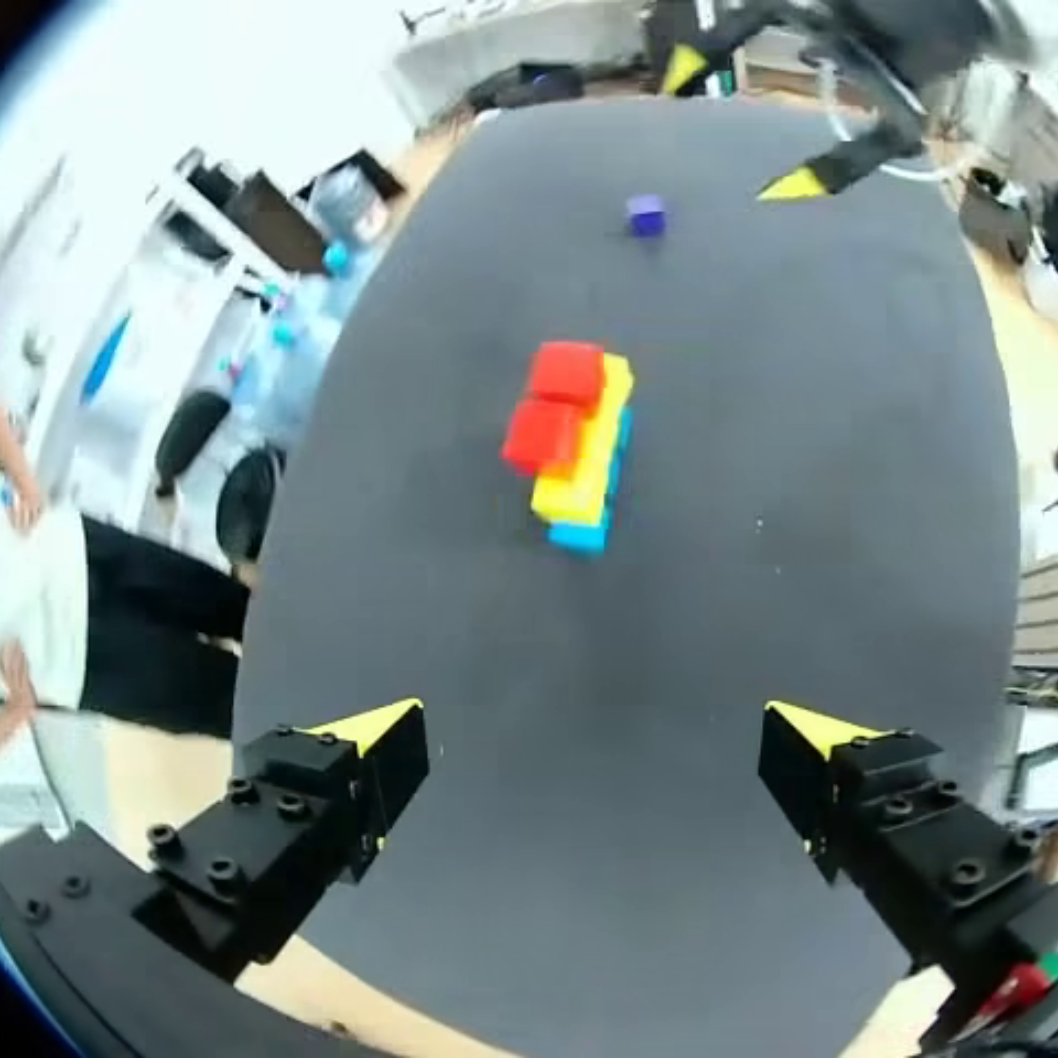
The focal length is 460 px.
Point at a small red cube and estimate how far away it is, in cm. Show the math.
Pixel: (547, 430)
Endpoints: (509, 432), (578, 444)
Size in pixels = √((578 − 509)² + (444 − 432)²) = 70 px
Actual size ≈ 3.5 cm
Depth = focal length × actual size / size in pixels = 460 × 3.5 / 70 = 23.0 cm
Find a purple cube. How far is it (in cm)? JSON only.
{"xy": [644, 208], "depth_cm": 35.0}
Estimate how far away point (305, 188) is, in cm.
123.8
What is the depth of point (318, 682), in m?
0.349
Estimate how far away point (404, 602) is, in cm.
34.6
